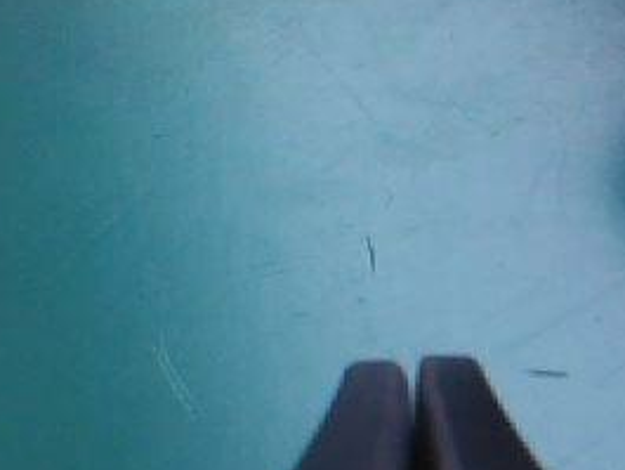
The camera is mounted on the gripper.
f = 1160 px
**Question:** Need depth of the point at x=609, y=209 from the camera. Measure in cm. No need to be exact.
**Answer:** around 29 centimeters

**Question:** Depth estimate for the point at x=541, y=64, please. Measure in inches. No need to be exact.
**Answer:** around 12 inches

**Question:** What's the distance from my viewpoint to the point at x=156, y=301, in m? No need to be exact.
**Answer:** around 0.28 meters

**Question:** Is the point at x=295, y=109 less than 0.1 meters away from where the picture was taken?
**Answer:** nope

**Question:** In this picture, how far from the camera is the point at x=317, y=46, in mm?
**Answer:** around 314 millimeters

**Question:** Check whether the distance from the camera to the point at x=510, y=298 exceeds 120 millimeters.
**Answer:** yep

